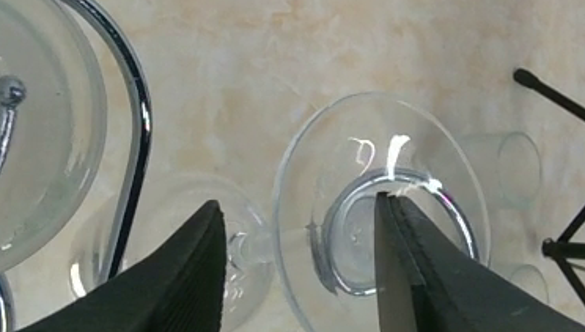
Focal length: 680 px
Between point [346, 65] and point [110, 250], the one that comes first in depth is point [110, 250].
Point [162, 8] lies at roughly 51.2 cm from the camera.
The z-distance from the camera to point [532, 62] is 80.7 cm.
Point [255, 143] lies at roughly 56.0 cm from the camera.
